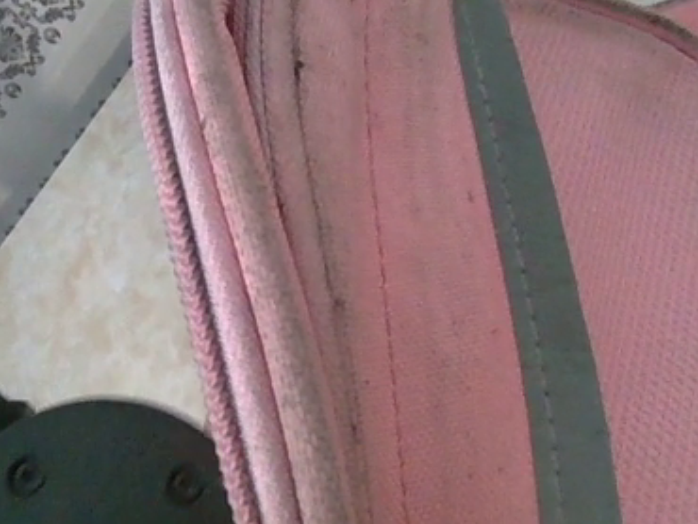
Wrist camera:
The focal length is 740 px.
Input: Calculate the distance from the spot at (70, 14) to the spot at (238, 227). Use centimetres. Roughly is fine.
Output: 65 centimeters
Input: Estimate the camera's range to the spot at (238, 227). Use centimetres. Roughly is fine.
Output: 7 centimeters
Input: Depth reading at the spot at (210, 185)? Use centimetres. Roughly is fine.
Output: 8 centimeters
